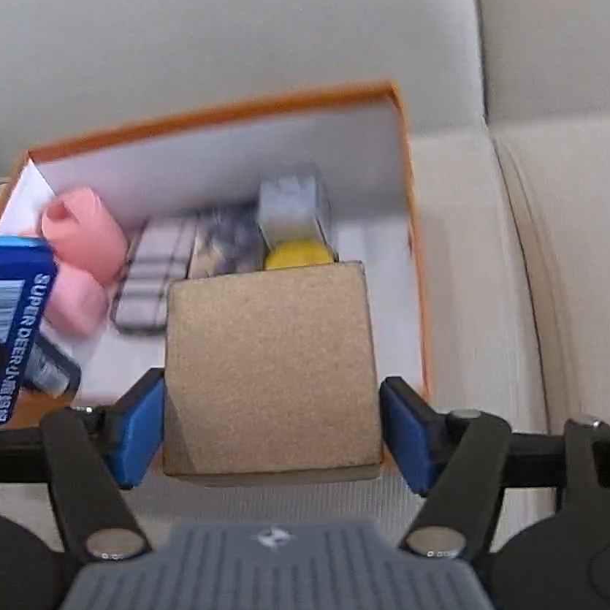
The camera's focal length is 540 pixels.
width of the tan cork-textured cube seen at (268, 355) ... 0.05 metres.
